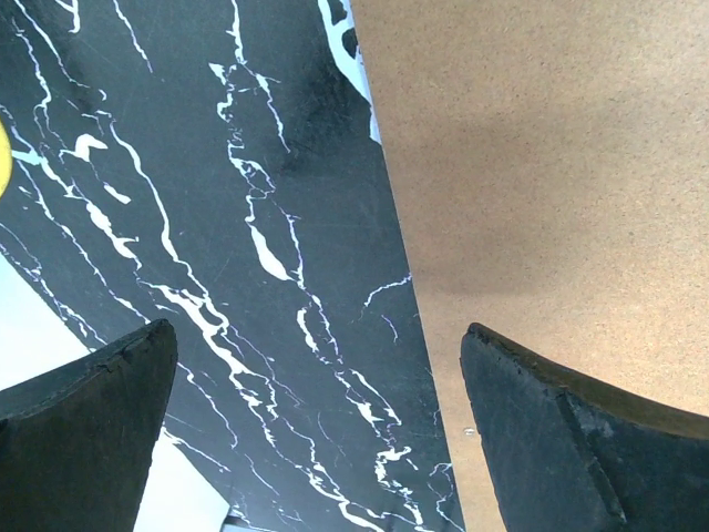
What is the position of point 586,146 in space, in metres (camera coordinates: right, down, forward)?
(0.059, -0.030, 0.126)

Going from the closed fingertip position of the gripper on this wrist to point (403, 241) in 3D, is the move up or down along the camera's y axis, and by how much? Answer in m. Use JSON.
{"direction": "up", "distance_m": 0.027}

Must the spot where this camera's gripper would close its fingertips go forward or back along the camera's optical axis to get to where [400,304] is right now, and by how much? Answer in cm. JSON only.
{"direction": "forward", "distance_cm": 3.5}

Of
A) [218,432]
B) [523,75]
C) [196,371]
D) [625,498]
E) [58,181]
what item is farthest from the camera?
[218,432]

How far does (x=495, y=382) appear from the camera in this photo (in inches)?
4.74

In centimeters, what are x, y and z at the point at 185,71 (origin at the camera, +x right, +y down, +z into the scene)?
(-5.1, -5.9, 14.1)

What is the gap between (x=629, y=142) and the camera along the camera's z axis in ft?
0.403

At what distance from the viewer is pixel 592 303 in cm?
15.7

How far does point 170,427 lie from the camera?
30.9 cm

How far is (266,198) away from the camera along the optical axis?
166mm

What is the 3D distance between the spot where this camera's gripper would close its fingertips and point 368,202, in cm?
4.4

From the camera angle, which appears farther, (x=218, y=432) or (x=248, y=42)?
(x=218, y=432)

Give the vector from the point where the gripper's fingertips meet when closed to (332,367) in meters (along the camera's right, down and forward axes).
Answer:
(0.002, 0.027, 0.071)

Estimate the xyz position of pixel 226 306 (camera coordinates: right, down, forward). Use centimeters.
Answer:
(-5.7, 1.8, 21.0)

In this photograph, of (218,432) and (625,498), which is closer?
(625,498)

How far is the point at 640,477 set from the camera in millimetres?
67

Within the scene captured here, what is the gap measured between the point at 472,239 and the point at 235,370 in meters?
0.147

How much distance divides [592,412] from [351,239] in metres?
0.103

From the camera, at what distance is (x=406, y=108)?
0.131 meters

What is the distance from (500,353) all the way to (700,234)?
0.067 meters

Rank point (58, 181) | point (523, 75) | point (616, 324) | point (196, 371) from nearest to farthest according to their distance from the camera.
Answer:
1. point (523, 75)
2. point (616, 324)
3. point (58, 181)
4. point (196, 371)

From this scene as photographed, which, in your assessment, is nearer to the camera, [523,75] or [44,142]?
[523,75]

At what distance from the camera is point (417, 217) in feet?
0.503

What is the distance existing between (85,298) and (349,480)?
185mm

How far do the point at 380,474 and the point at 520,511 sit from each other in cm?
18.5

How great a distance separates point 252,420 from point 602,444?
22.9 cm

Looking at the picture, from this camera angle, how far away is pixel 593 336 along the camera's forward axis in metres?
0.166
